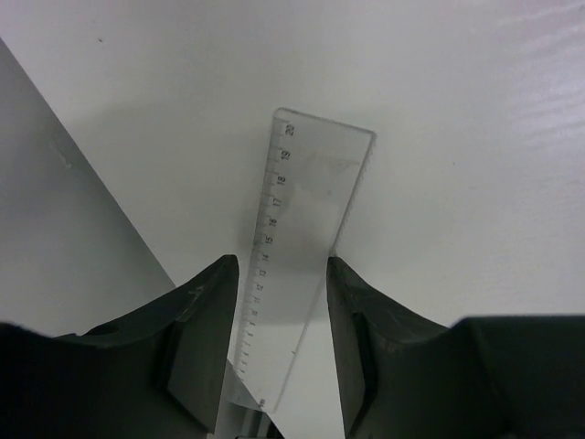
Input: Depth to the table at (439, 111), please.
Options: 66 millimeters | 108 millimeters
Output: 108 millimeters
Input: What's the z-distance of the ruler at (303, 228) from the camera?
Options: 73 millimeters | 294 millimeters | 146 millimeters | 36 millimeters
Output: 146 millimeters
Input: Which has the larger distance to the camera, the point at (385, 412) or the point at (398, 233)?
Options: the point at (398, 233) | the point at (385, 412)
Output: the point at (398, 233)
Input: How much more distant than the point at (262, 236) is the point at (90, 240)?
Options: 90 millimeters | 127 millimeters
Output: 90 millimeters
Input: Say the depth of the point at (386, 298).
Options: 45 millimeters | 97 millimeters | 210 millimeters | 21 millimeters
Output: 97 millimeters
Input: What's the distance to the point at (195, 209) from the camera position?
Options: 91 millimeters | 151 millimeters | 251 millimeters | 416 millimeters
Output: 151 millimeters
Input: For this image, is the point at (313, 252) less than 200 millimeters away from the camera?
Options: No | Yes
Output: Yes
